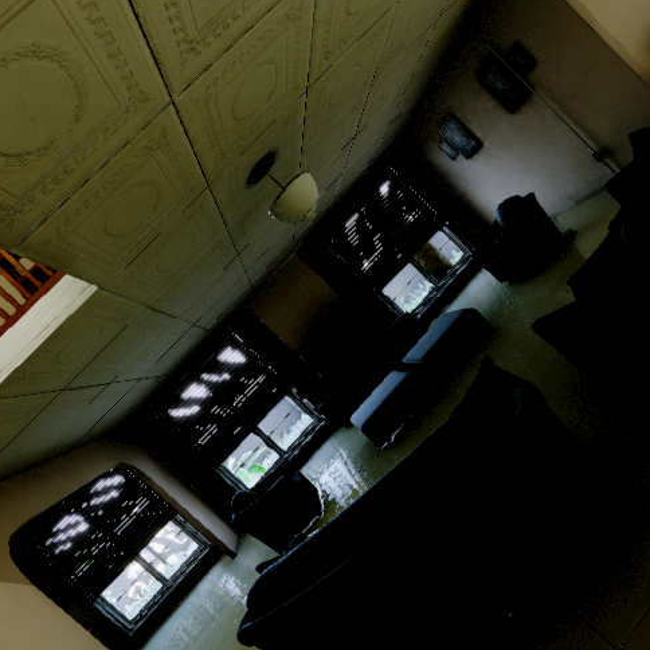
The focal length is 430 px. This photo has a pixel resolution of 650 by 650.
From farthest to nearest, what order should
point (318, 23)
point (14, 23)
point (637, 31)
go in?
point (637, 31) > point (318, 23) > point (14, 23)

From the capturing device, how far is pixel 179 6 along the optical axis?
1674 millimetres

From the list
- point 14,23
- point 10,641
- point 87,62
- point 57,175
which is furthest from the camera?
point 10,641

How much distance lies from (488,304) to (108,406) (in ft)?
17.4

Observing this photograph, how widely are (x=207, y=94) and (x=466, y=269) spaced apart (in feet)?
22.7

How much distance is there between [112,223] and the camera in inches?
94.8

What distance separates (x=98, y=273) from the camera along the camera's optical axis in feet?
8.86

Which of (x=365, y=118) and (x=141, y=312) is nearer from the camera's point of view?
(x=141, y=312)

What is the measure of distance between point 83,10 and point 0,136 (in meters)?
0.49

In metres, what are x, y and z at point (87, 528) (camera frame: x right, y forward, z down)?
(-4.01, 7.23, 3.47)

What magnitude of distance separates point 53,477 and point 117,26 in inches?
196

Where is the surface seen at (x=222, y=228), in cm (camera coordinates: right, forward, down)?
(-92, 392, -85)

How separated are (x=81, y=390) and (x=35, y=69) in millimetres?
3378

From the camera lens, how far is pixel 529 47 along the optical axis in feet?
16.7

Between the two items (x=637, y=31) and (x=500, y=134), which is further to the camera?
(x=500, y=134)

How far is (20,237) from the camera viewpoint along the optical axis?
191cm

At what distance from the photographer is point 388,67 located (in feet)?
14.1

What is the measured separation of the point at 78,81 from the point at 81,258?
1.10 metres

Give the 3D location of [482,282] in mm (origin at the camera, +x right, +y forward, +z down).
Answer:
(2721, 7368, -706)

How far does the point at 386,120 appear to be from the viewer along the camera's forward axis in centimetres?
595

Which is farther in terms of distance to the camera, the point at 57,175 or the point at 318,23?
the point at 318,23

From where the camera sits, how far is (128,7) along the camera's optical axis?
150 centimetres

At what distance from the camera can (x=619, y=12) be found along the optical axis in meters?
4.49
